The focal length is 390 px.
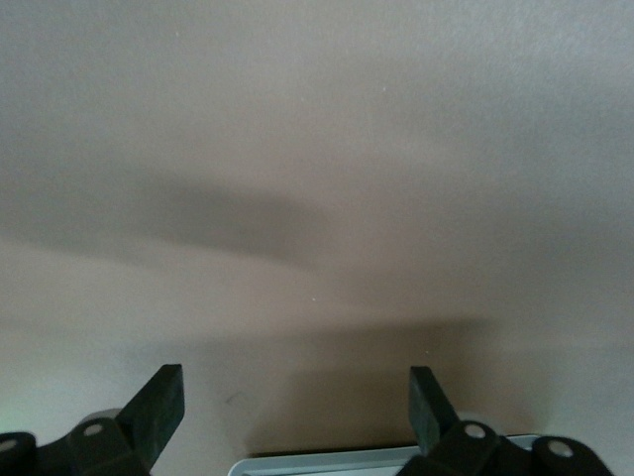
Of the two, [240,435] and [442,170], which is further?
[240,435]

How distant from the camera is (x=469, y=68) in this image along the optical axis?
185mm

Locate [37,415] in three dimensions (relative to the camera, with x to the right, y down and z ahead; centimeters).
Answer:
(-23.6, 14.4, 31.8)

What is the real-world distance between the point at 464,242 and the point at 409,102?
0.306 feet

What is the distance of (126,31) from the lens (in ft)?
0.576

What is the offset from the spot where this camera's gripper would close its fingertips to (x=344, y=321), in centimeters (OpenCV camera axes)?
(2.7, -0.7, 10.3)

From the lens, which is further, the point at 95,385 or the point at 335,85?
the point at 95,385

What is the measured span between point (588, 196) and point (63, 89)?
0.948 ft

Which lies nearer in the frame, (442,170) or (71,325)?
(442,170)

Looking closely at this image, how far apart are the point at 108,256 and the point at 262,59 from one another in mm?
152

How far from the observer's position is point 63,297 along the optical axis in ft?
0.833

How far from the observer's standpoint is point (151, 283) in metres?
0.249

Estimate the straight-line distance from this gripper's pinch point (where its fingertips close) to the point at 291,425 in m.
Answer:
0.192

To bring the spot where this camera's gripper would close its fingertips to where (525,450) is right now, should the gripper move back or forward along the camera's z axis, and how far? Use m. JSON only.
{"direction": "back", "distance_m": 0.059}

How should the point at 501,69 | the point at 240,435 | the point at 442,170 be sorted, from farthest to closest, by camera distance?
1. the point at 240,435
2. the point at 442,170
3. the point at 501,69

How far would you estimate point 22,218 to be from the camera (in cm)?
22.4

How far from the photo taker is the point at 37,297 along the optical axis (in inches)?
10.00

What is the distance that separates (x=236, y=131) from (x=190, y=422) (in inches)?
10.04

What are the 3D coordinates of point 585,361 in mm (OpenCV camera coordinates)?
(205, 92, 293)

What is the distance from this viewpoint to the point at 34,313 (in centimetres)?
26.2

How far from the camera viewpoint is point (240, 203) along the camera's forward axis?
0.221 m

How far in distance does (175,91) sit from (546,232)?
225 millimetres

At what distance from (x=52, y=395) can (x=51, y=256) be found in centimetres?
14.0

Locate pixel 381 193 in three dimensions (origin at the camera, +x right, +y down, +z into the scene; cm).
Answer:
(3.5, -2.7, 21.9)

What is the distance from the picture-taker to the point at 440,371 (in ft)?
0.971

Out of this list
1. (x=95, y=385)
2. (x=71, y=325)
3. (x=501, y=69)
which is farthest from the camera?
(x=95, y=385)

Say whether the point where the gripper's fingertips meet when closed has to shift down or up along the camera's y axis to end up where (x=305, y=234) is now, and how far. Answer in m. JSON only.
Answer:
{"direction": "up", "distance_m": 0.067}
